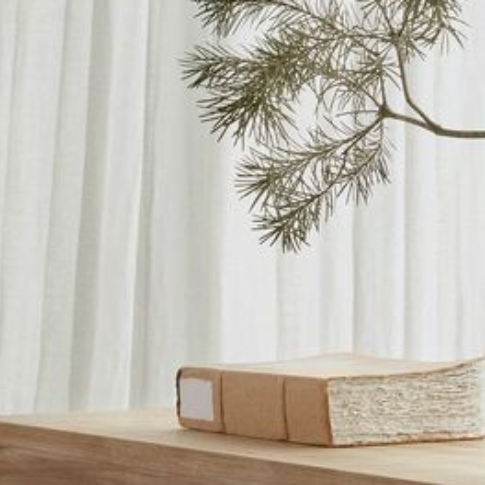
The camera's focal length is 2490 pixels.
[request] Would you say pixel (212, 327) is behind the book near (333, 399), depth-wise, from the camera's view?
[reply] Yes.
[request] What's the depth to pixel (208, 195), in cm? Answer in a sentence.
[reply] The camera is separated from pixel (208, 195) by 328.4 cm.
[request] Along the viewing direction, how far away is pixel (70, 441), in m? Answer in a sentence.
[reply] Pixel (70, 441) appears at a camera distance of 2.548 m.
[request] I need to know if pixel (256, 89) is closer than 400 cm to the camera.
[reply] Yes.
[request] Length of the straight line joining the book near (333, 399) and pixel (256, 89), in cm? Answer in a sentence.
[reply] The actual distance between the book near (333, 399) and pixel (256, 89) is close to 30.7 cm.
